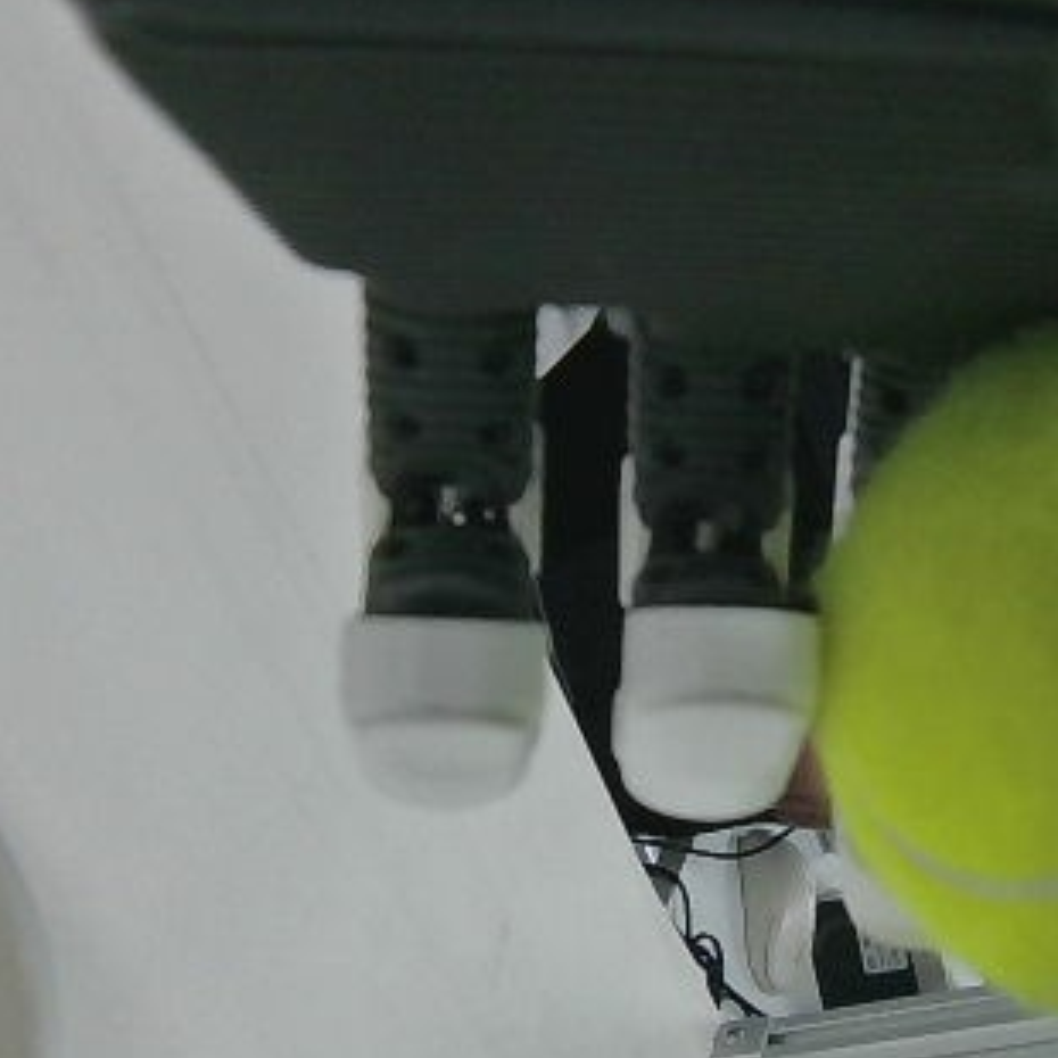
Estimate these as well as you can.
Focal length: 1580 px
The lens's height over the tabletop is 10.6 in.
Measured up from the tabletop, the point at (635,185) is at 9.4 in.
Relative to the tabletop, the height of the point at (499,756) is 7.9 in.
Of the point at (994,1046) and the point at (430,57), the point at (430,57) is higher.
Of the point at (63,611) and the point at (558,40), the point at (63,611) is lower.
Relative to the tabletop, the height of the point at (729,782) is 8.6 in.
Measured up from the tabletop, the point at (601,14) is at 9.6 in.
